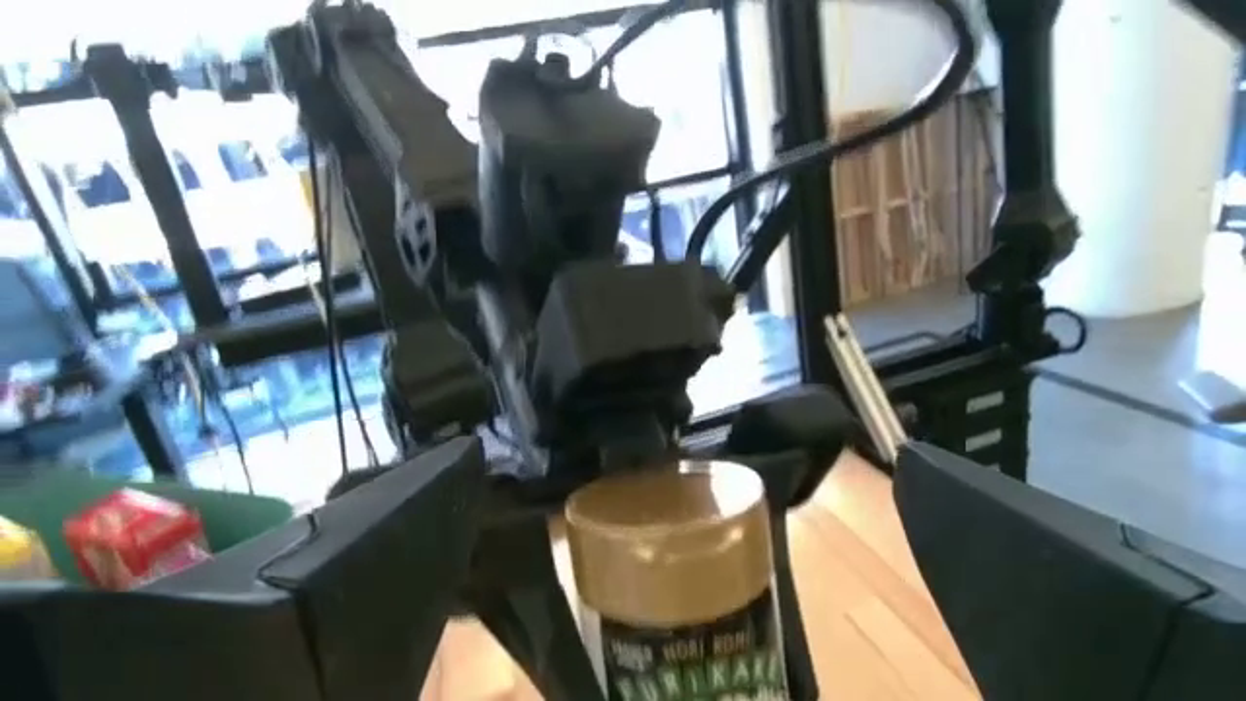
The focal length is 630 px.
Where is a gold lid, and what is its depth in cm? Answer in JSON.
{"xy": [668, 526], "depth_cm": 15.5}
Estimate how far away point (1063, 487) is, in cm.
175.0
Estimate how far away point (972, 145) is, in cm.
339.8
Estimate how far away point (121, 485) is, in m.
0.45
